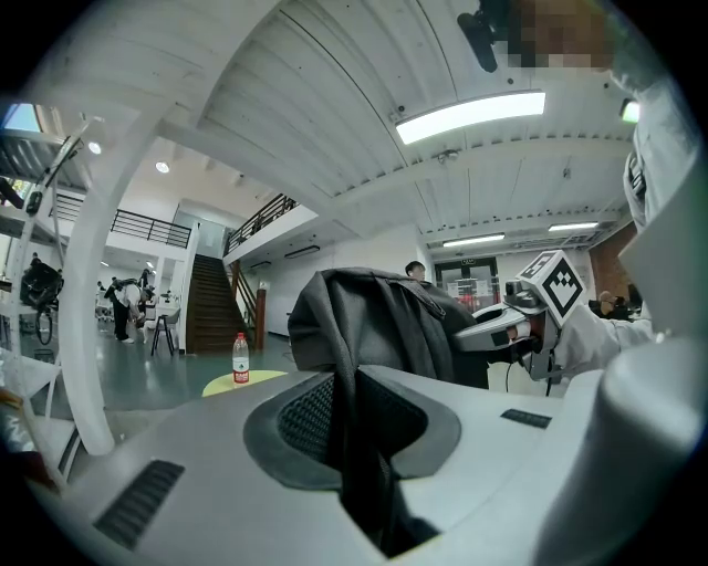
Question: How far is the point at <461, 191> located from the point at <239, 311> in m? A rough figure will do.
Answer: Roughly 5.4 m

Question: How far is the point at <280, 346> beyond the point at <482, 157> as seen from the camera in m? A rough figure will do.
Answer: Roughly 2.3 m

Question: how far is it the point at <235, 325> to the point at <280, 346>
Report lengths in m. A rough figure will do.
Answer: Roughly 1.2 m

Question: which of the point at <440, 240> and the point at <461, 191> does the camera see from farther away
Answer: The point at <440, 240>

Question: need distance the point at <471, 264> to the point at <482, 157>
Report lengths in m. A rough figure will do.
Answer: Roughly 3.9 m

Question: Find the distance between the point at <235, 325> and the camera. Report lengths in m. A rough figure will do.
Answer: Roughly 3.4 m

